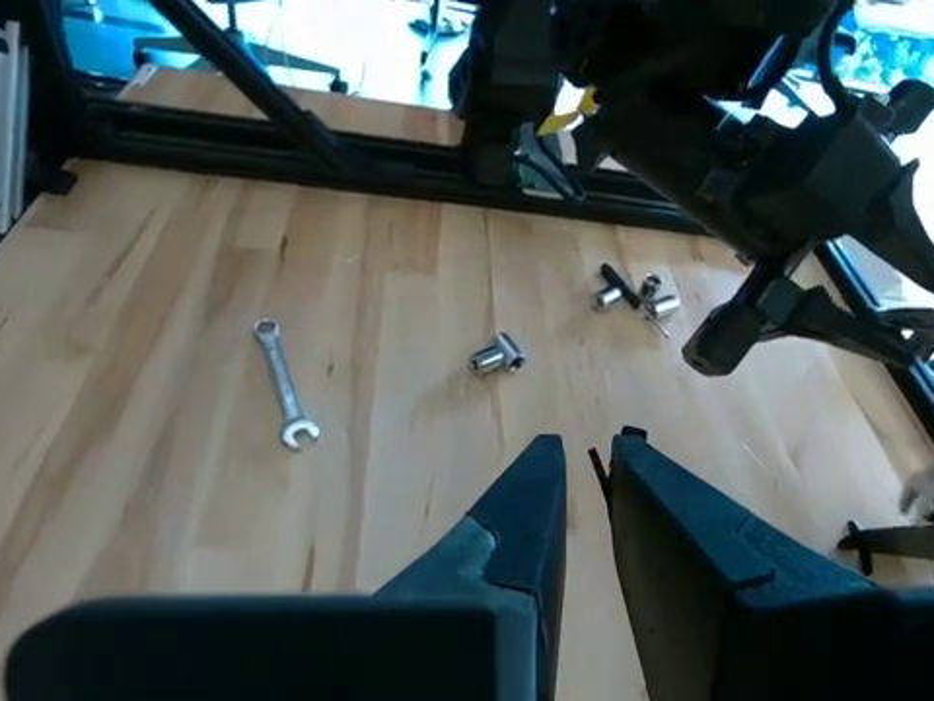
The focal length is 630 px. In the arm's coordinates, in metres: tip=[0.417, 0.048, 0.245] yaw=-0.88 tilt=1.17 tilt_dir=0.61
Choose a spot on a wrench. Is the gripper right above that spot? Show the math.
Wrench: pixel (296, 425)
Going straight down, the gripper lands: below the image
Error right in the image ≈ -0.113 m
Error up in the image ≈ 0.185 m
Image right, in the arm's axes = (cos(yaw), sin(yaw)) = (cos(-0.88), sin(-0.88)) = (0.637, -0.771)
Image up, in the arm's axes = (-sin(yaw), cos(yaw)) = (0.771, 0.637)
Move = error right × image right + error up × image up = -0.113 × (0.637, -0.771) + 0.185 × (0.771, 0.637) = (0.071, 0.205) m
New position = tip + move = (0.417, 0.048) + (0.071, 0.205) = (0.488, 0.253) m
Distance to move = √(0.071² + 0.205²) = 0.217 m
Lined up (within 0.02 m)? 0.217 ≥ 0.02, so no
